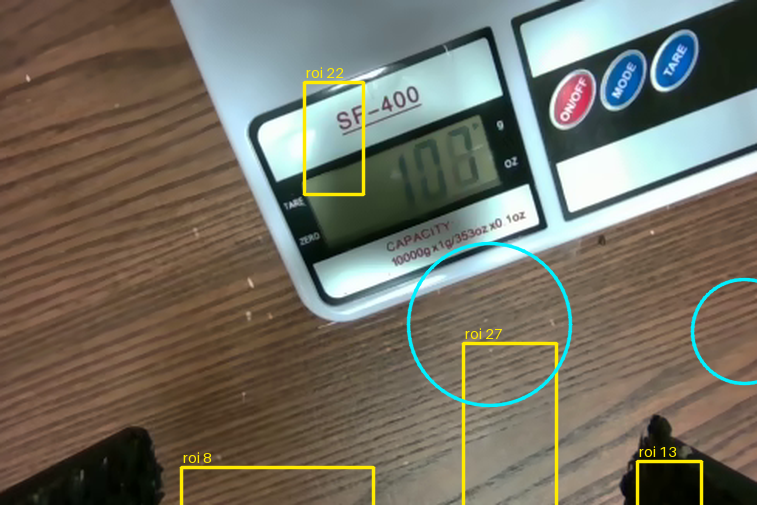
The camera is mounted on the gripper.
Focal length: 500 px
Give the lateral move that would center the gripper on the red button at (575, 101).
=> 1.8 inches right or so.
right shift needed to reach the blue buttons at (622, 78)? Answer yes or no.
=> Yes
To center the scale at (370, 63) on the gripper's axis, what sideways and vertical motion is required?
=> Approximately 0.3 inches left and 2.6 inches up.
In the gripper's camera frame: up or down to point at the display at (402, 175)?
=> Head up to aim at the display at (402, 175).
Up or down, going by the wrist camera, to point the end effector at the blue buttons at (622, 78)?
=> In the picture, up.
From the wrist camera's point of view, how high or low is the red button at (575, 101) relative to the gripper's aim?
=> A correction of 2.2 inches up.
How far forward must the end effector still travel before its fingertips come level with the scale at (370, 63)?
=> Roughly 2.7 inches.
